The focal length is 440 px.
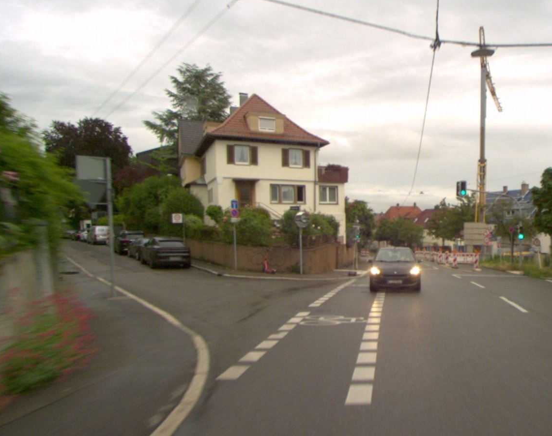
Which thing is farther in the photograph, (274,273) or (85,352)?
(274,273)

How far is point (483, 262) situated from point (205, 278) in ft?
81.6

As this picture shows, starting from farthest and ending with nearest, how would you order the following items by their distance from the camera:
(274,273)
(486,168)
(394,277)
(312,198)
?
1. (486,168)
2. (312,198)
3. (274,273)
4. (394,277)

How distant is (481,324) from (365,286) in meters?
9.24

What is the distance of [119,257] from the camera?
3299cm

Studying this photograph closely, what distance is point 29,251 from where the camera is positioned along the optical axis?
26.6 ft

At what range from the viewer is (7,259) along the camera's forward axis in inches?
279

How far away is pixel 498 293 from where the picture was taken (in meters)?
12.2

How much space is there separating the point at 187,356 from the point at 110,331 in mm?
2736

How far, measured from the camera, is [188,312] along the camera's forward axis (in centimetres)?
1122

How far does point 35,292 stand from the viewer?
820 cm

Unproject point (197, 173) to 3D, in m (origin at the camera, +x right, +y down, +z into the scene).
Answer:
(-6.43, -3.89, 42.93)

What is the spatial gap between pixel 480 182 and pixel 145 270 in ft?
113

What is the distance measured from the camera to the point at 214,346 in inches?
296

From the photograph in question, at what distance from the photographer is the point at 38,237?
8.25 meters

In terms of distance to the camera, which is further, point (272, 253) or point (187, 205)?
point (187, 205)

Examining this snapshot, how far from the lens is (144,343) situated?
7835 millimetres

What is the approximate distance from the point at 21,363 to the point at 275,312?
19.8 feet

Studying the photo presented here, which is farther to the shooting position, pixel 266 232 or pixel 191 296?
pixel 266 232

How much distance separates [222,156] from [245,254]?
12.2 meters

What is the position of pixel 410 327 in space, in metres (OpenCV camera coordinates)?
(2.56, 2.04, 7.79)

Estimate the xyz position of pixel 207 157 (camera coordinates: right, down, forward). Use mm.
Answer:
(-5134, -4941, 39715)

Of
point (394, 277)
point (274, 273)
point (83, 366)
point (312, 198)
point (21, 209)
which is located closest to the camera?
point (83, 366)
